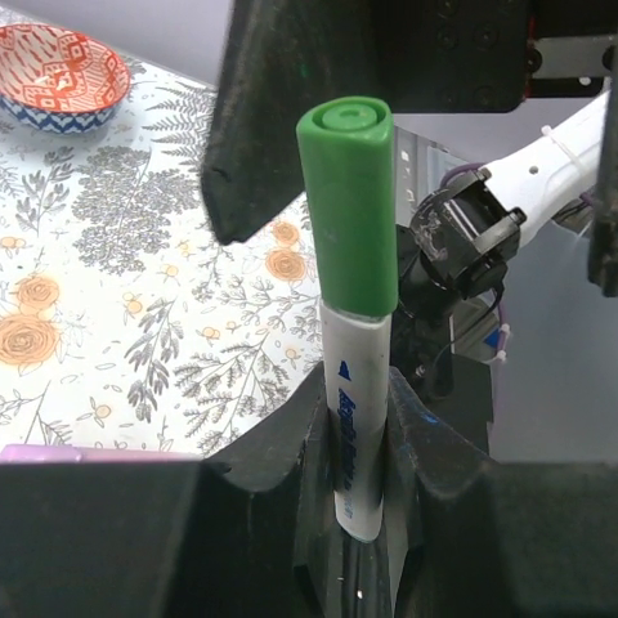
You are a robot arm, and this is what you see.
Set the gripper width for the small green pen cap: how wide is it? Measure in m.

0.012 m

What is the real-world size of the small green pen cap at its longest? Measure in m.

0.032 m

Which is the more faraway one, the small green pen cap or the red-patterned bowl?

The red-patterned bowl

